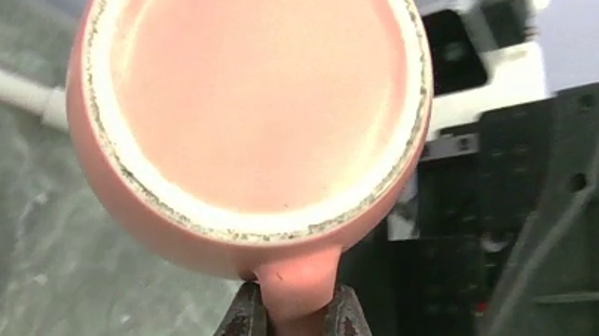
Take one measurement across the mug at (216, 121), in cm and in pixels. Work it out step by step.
True span ≈ 5.6 cm
Edges: (72, 58), (394, 201)
Span in the image = √((394 − 72)² + (201 − 58)²) = 352 px
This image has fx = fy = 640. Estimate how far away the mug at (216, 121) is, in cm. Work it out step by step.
Distance = focal length × true span ÷ span in the image = 640 × 5.6 ÷ 352 = 10.2 cm
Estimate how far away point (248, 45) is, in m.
0.105
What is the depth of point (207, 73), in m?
0.104
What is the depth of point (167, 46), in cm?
10.3
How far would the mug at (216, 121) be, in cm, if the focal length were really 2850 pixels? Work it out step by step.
Distance = focal length × true span ÷ span in the image = 2850 × 5.6 ÷ 352 = 45.3 cm
